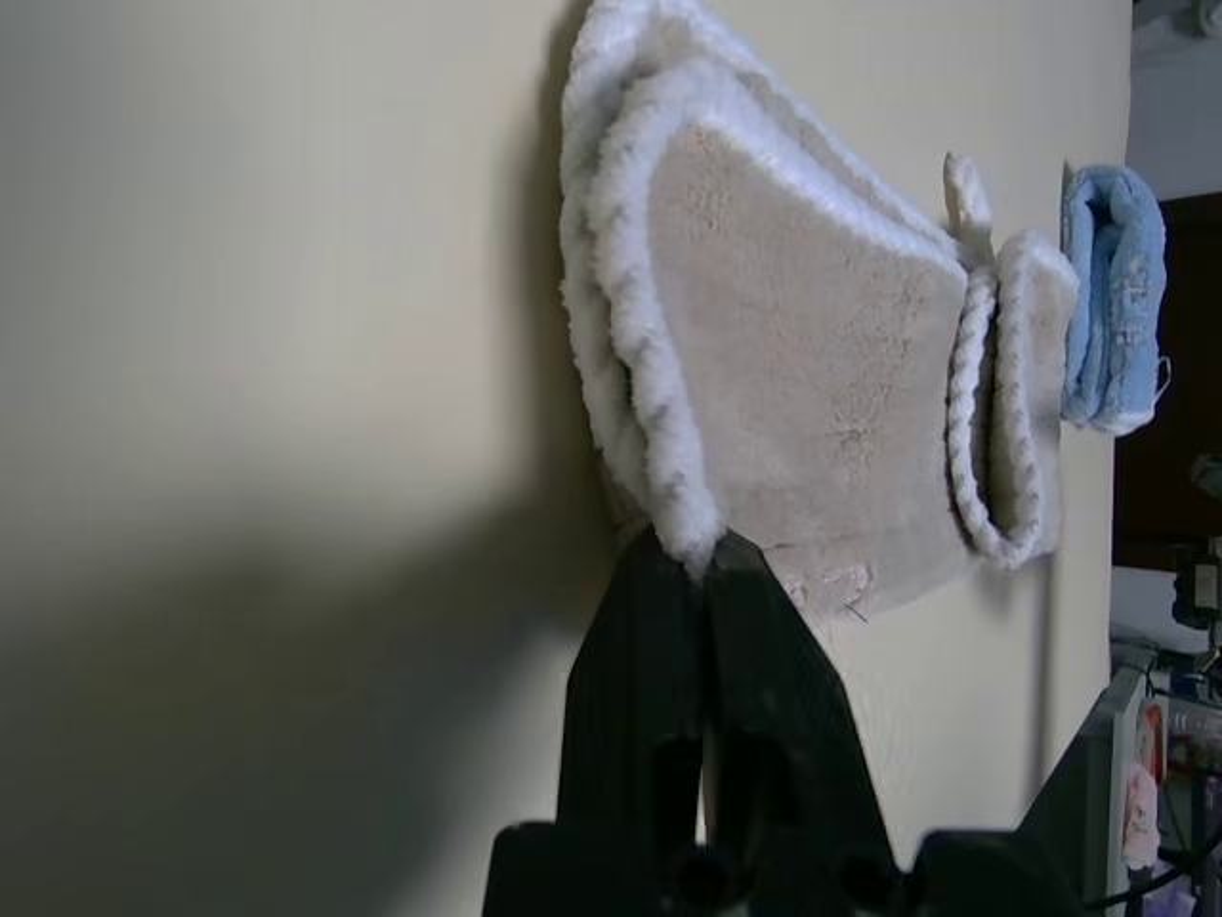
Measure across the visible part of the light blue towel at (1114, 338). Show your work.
Actual size ~ 16.9 cm
Edges: (1114, 167), (1114, 434)
Size in the image = 434 - 167 = 267 px
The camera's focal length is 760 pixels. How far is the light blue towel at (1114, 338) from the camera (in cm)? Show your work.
Distance from the camera = focal length * actual size / size in the image = 760 * 16.9 / 267 = 48.1 cm
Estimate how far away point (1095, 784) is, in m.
1.39
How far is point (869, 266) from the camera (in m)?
0.17
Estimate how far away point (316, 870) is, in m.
0.11
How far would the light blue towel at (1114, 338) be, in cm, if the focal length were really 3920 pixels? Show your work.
Distance from the camera = focal length * actual size / size in the image = 3920 * 16.9 / 267 = 248.1 cm
